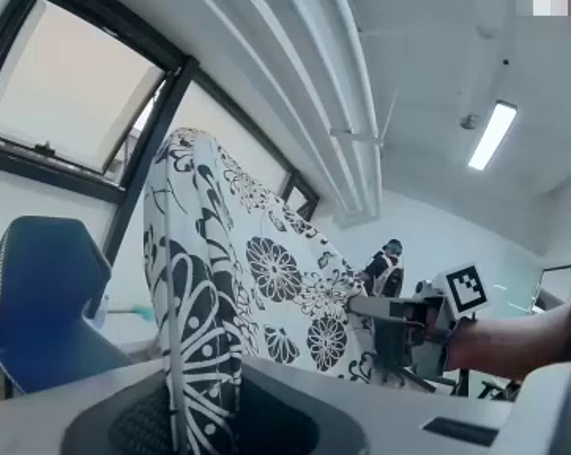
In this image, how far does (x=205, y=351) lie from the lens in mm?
78

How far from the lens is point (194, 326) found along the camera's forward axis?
0.262 ft

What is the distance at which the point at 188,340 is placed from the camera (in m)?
0.077

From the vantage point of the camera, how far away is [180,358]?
7.3 centimetres

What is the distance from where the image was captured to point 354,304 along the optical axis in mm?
335

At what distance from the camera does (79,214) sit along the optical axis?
0.828 m

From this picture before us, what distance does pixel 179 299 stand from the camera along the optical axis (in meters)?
0.082

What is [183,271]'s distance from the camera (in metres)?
0.086

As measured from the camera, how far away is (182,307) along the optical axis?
81 millimetres
